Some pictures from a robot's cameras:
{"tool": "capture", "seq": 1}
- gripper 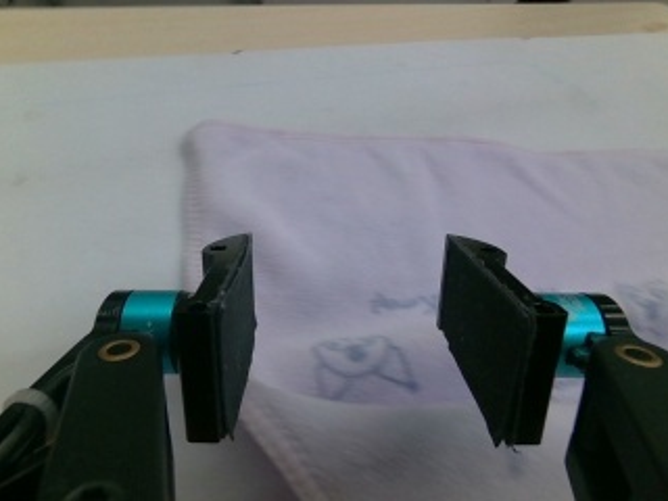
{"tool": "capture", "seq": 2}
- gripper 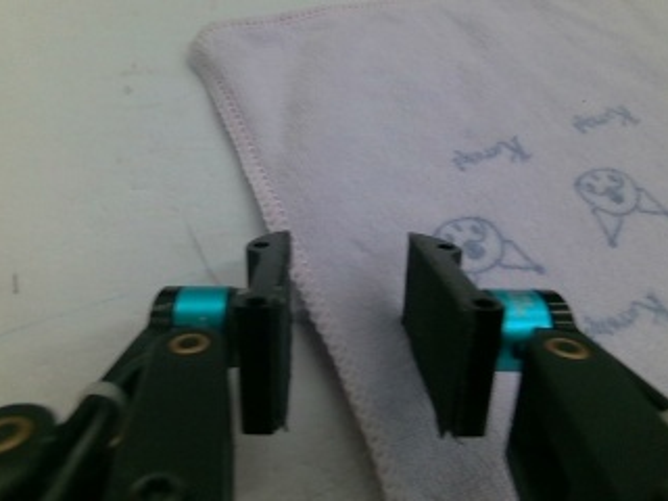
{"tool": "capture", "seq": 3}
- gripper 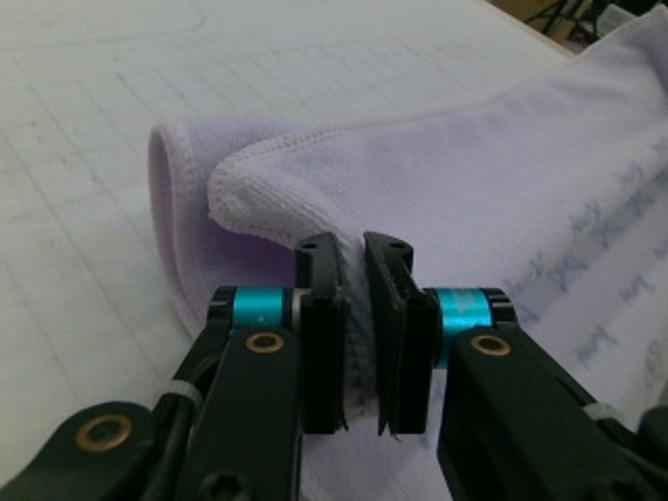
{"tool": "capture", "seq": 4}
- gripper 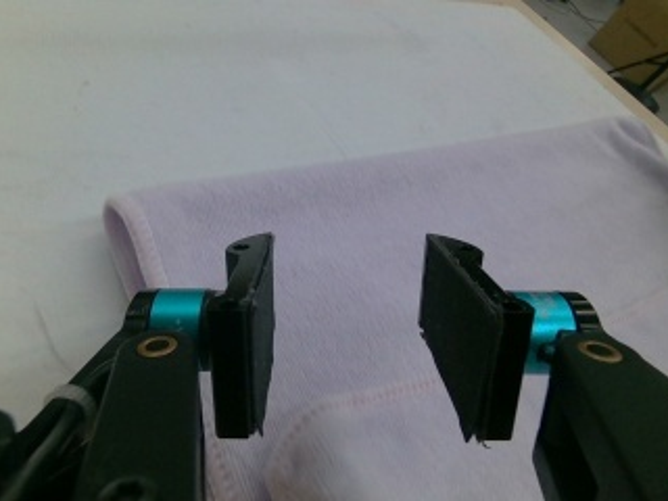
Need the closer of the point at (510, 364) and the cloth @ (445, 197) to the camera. point at (510, 364)
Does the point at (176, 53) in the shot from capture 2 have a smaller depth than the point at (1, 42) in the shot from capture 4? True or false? True.
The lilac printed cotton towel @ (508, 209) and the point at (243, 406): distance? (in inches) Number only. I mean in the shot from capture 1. 5.7
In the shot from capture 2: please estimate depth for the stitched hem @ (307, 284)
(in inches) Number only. 3.8
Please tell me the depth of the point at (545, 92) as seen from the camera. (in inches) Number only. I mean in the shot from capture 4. 14.5
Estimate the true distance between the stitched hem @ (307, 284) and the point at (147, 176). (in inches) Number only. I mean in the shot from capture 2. 2.4
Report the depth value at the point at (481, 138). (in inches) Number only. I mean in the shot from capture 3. 7.8
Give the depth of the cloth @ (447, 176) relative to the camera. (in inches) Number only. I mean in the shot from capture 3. 6.8
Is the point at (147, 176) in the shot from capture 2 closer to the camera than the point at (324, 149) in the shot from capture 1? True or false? True.
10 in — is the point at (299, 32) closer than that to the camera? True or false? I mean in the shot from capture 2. True.
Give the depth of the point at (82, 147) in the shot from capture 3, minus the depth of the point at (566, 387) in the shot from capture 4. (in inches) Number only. 4.1
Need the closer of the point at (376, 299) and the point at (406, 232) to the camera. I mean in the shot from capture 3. point at (376, 299)
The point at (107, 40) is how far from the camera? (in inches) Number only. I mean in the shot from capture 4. 8.3
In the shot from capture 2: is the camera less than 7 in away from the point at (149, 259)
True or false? True.
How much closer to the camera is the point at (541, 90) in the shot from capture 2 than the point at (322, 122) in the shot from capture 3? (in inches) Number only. 2.5
